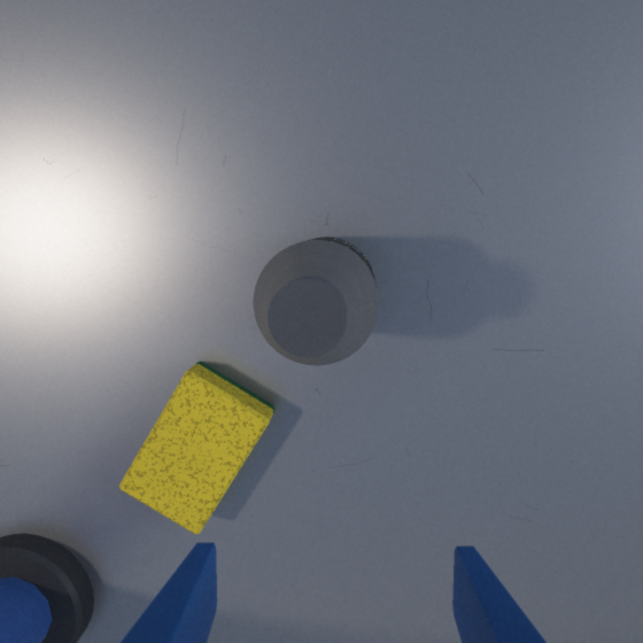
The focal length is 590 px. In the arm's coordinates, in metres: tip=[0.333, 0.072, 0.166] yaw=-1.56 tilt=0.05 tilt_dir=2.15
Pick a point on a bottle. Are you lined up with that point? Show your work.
Bottle: at (316, 302)
Going straight down, the gripper lands at: (352, 344)
Error right in the picture ≈ -0.012 m
Error up in the picture ≈ 0.043 m
Picture right, in the arm's axes = (cos(yaw), sin(yaw)) = (cos(-1.56), sin(-1.56)) = (0.011, -1.000)
Picture up, in the arm's axes = (-sin(yaw), cos(yaw)) = (1.000, 0.011)
Move = error right × picture right + error up × picture up = -0.012 × (0.011, -1.000) + 0.043 × (1.000, 0.011) = (0.043, 0.012) m
Goal = tip + move = (0.333, 0.072) + (0.043, 0.012) = (0.376, 0.084) m
Distance to move = √(0.043² + 0.012²) = 0.045 m
Lined up (within 0.02 m)? 0.045 ≥ 0.02, so no
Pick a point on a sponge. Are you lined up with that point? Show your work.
Sponge: at (196, 447)
Going straight down, the gripper lands at: (352, 344)
Error right in the picture ≈ -0.091 m
Error up in the picture ≈ -0.058 m
Picture right, in the arm's axes = (cos(yaw), sin(yaw)) = (cos(-1.56), sin(-1.56)) = (0.011, -1.000)
Picture up, in the arm's axes = (-sin(yaw), cos(yaw)) = (1.000, 0.011)
Move = error right × picture right + error up × picture up = -0.091 × (0.011, -1.000) + (-0.058) × (1.000, 0.011) = (-0.059, 0.090) m
Goal = tip + move = (0.333, 0.072) + (-0.059, 0.090) = (0.274, 0.162) m
Distance to move = √((-0.059)² + 0.090²) = 0.108 m
Lined up (within 0.02 m)? 0.108 ≥ 0.02, so no
